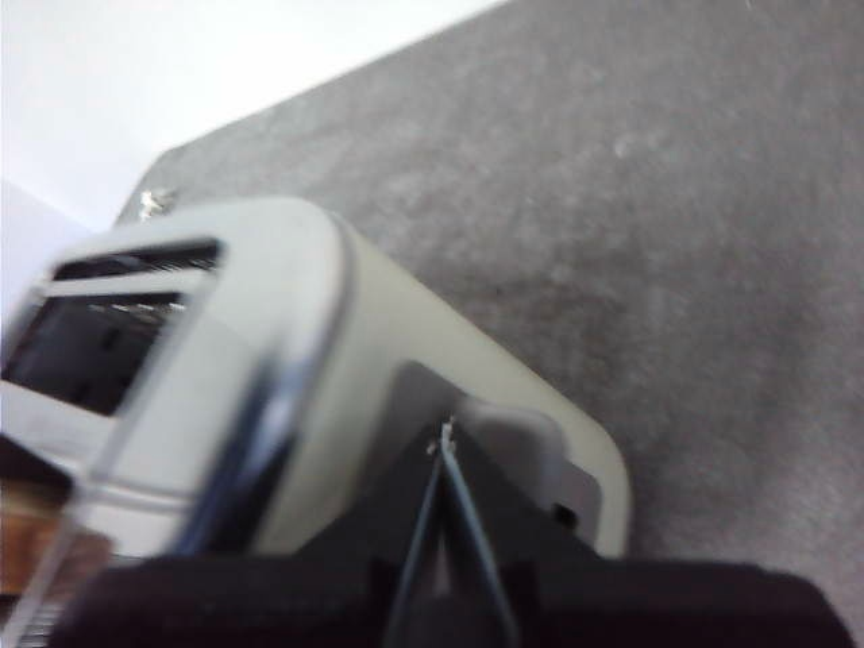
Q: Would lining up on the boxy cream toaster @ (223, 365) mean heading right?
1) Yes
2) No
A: 2)
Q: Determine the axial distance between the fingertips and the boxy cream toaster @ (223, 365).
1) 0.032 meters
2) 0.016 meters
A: 2)
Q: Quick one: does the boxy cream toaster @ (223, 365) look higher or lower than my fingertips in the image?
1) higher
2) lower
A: 1)
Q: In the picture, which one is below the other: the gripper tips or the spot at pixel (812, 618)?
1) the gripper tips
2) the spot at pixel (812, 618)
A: 2)
